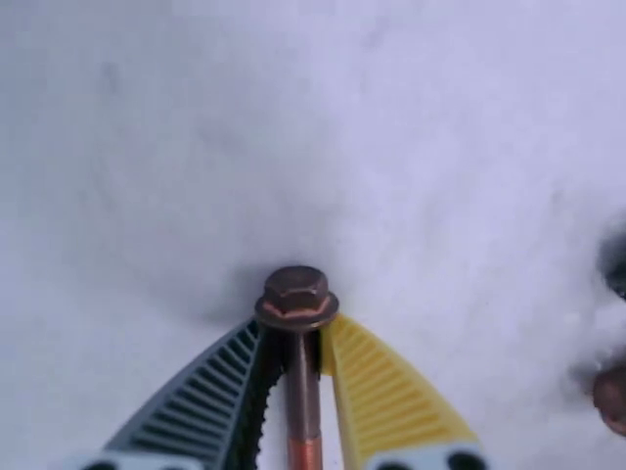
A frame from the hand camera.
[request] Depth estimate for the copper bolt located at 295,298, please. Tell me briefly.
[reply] It's roughly 0.108m from the lens.
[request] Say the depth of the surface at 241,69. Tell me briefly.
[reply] Depth: 0.110m.
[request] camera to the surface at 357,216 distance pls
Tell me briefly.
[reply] Its depth is about 0.122m.
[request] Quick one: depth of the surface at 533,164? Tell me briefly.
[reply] Estimated at 0.123m.
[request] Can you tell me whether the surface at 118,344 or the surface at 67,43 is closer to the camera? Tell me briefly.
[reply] The surface at 67,43 sits closer.
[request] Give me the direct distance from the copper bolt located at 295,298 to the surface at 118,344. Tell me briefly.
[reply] Roughly 0.055m.
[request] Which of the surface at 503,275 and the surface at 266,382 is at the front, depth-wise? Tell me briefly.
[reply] The surface at 266,382 is closest.
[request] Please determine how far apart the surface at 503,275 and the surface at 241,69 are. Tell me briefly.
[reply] It's about 0.094m.
